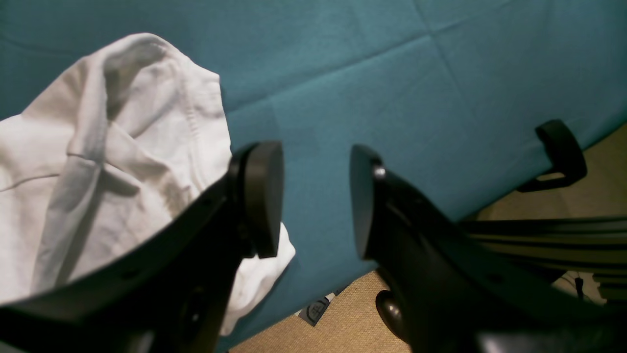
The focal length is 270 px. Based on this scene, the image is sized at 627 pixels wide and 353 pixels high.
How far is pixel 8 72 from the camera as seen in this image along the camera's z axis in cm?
20.5

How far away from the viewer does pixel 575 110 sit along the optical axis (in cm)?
26.3

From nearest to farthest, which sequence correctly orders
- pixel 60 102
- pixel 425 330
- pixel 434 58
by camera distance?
pixel 425 330
pixel 60 102
pixel 434 58

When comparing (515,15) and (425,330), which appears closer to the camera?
(425,330)

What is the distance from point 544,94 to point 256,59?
0.909 ft

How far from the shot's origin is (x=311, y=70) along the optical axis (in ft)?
0.763

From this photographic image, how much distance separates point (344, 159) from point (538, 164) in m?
0.187

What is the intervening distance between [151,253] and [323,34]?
236mm

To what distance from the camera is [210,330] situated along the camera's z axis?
0.252 feet

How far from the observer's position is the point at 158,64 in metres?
0.202

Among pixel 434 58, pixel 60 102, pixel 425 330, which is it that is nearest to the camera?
pixel 425 330

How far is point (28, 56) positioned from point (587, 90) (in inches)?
20.05

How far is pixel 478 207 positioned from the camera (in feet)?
0.779

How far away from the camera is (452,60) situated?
0.252 metres

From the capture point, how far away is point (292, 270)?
7.93 inches

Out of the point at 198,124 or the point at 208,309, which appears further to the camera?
the point at 198,124

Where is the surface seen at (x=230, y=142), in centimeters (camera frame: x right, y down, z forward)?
(-6.5, -2.6, 21.0)

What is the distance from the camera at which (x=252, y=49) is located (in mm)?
230

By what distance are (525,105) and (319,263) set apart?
9.62 inches

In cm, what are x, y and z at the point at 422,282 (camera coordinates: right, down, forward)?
(2.8, 2.8, 7.0)

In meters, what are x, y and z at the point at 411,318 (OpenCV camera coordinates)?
(0.027, 0.040, 0.076)

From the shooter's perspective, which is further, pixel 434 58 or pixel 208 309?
pixel 434 58

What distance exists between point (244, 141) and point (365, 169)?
0.142 metres
